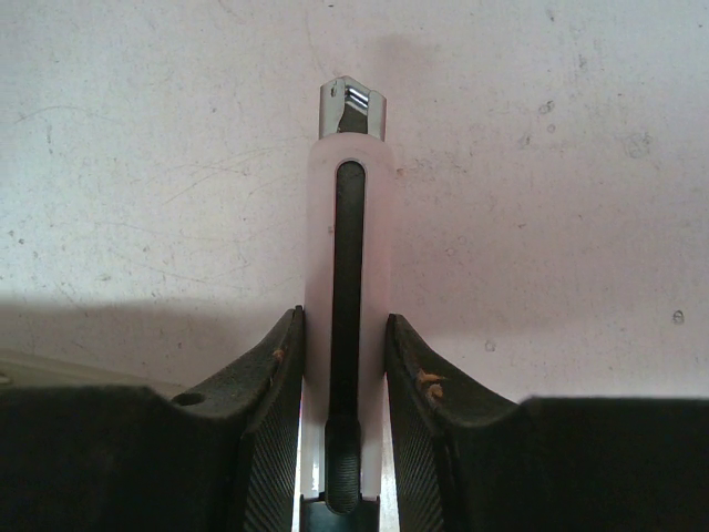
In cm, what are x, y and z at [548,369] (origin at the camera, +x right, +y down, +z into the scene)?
(8.0, 4.0, 17.9)

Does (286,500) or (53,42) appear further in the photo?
(53,42)

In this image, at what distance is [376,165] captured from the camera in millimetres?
125

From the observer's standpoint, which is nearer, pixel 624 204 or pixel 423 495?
pixel 423 495

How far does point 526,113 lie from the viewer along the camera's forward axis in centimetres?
17.1

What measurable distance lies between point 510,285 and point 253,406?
132 mm

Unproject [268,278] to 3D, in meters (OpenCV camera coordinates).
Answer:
(-0.034, 0.003, 0.176)

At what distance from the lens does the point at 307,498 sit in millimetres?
129

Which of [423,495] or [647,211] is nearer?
[423,495]

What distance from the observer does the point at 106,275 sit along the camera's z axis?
17.6 cm

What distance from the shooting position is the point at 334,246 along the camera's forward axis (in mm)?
126

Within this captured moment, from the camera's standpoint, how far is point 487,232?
6.87 inches

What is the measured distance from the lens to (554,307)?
0.177m

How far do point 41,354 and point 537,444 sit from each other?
0.669ft

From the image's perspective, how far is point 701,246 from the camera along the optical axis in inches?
6.88

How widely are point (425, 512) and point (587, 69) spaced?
6.76 inches

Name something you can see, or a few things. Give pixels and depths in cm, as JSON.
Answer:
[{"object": "cutter", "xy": [346, 166], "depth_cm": 12.5}]

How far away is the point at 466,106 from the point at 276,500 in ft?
0.492
